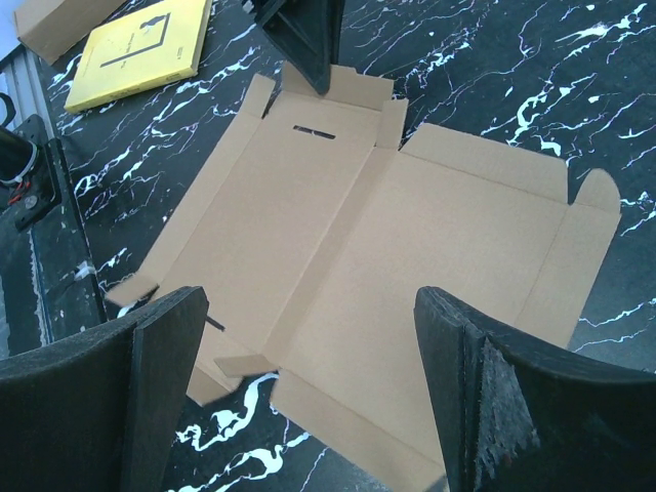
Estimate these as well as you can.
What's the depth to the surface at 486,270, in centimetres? About 27.7 centimetres.
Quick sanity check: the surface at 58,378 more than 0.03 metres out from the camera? Yep.
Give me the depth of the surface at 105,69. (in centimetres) About 54.0 centimetres.
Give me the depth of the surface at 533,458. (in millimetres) About 70 millimetres.
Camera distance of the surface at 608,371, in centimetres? About 6.9 centimetres.
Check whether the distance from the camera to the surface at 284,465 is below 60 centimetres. Yep.
